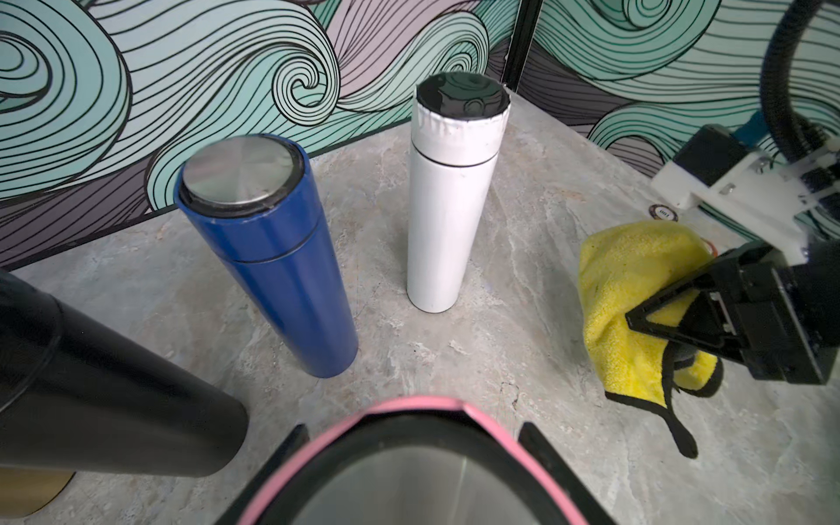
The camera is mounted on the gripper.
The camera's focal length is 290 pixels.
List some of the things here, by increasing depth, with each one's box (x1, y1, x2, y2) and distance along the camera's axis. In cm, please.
blue bottle: [175, 134, 358, 378], 13.5 cm
white bottle: [407, 72, 510, 313], 17.2 cm

